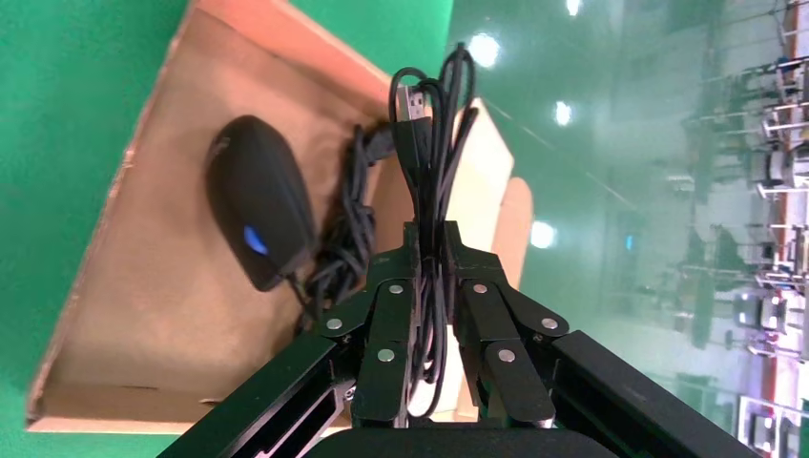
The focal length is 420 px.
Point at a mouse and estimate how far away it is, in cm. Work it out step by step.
Position in the image: (254, 180)
Endpoints: (228, 122), (288, 275)
Apparent size = sqrt((288 - 228)^2 + (275 - 122)^2) = 164 px
True size: about 9.9 cm
Distance = focal length * true size / apparent size = 420 * 9.9 / 164 = 25.4 cm
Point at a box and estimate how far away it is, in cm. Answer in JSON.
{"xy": [170, 329], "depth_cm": 23.8}
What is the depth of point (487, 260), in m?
0.13
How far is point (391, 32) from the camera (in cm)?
35.4
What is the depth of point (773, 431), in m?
3.98
